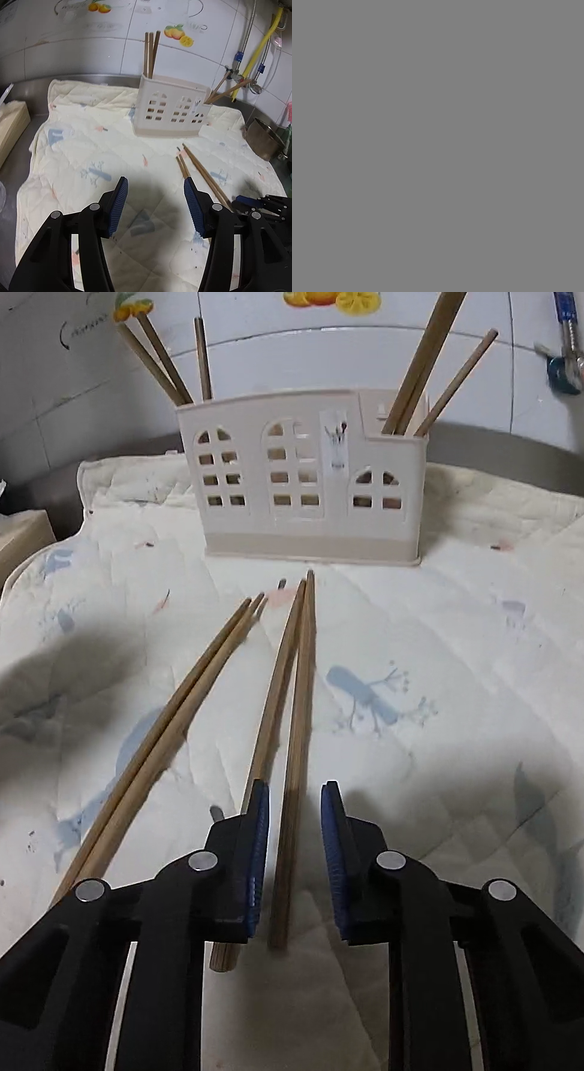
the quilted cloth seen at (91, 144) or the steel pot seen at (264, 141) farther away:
The steel pot
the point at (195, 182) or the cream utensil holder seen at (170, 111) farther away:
The cream utensil holder seen at (170, 111)
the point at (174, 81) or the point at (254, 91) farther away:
The point at (254, 91)
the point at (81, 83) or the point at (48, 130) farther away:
The point at (81, 83)
